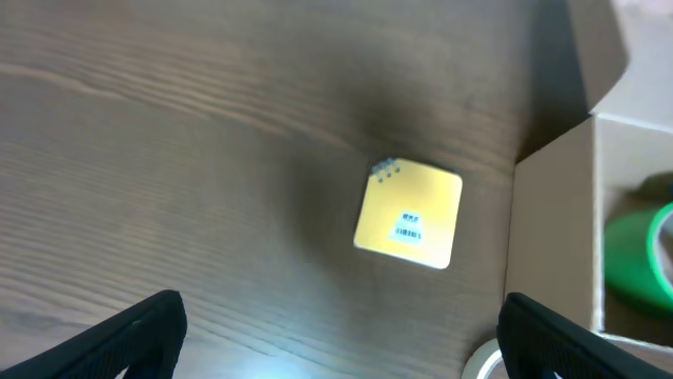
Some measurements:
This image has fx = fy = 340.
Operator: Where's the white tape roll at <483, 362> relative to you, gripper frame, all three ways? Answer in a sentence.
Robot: Travel 4.1 in to the right, 5.7 in down and 3.7 in forward.
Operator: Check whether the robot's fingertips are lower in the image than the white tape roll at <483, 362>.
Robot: No.
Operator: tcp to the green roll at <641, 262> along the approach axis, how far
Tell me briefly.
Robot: That'd be 4.9 in.
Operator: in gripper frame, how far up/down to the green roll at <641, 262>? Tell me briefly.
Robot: Shift 3.2 in down.
